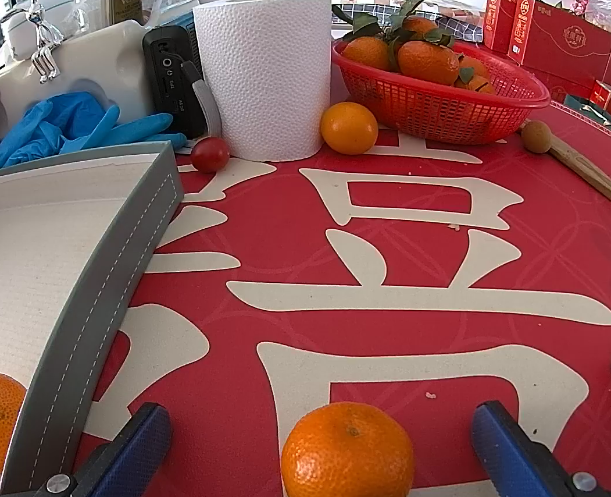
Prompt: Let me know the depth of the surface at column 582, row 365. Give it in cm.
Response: 10.9 centimeters

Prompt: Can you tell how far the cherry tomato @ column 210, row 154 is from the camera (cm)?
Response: 19.5 centimeters

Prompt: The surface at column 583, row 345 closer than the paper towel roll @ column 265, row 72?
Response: yep

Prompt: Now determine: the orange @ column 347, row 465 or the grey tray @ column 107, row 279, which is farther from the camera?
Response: the grey tray

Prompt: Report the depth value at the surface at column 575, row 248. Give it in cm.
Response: 15.7 centimeters

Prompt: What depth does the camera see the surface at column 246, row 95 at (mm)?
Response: 183 millimeters

